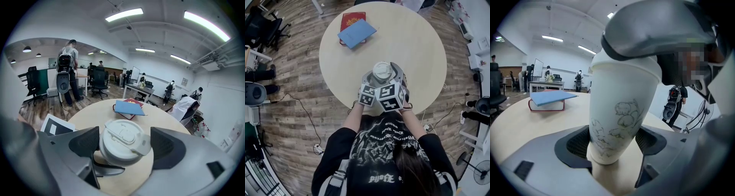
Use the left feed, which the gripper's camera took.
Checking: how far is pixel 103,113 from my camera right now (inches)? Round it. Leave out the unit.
16

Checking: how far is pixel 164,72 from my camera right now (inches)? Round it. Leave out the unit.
148

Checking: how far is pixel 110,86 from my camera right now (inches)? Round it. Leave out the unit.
156

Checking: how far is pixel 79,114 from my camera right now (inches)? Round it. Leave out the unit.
13

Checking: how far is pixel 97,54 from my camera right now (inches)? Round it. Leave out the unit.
177

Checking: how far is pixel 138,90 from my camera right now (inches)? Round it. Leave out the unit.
63

